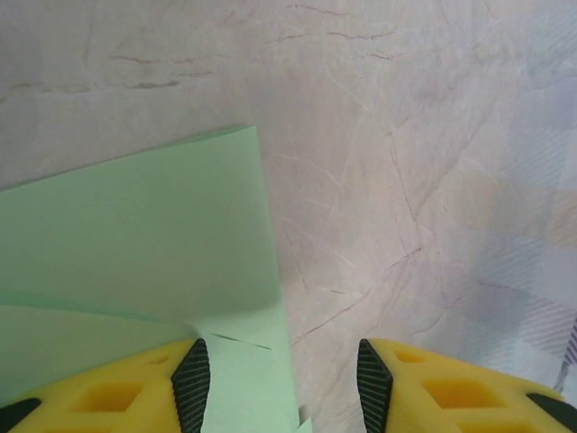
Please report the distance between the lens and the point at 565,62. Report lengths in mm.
230 millimeters

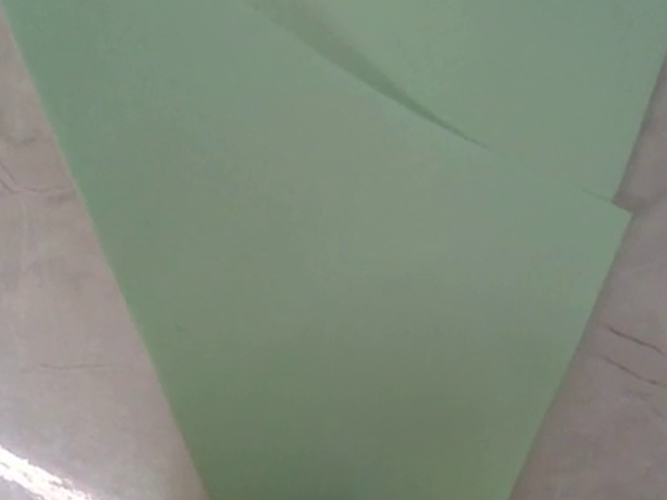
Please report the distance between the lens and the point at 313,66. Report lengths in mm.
108 millimeters

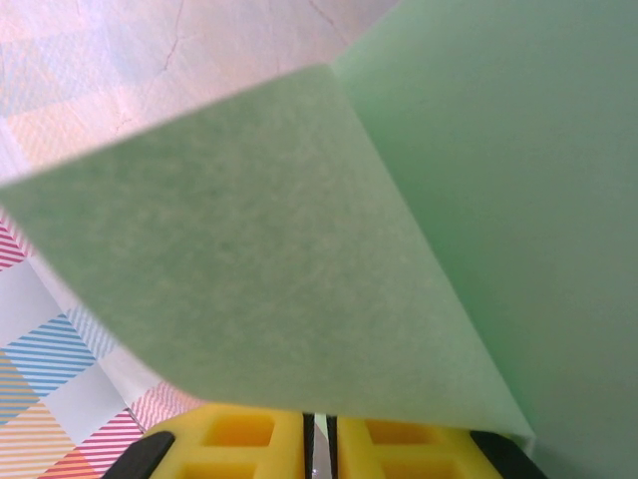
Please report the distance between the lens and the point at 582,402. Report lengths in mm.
51 millimeters

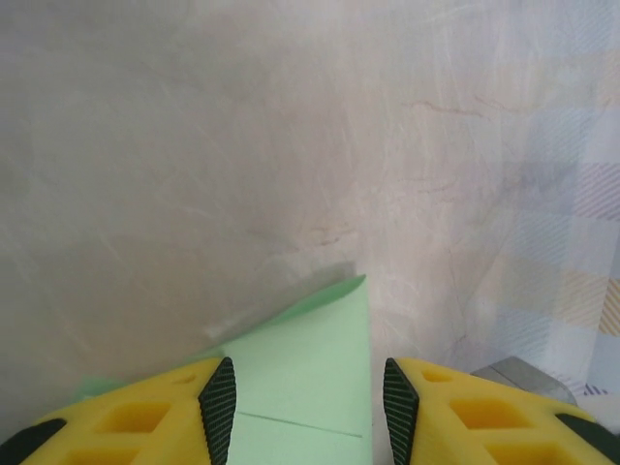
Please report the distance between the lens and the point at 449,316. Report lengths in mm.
182 millimeters

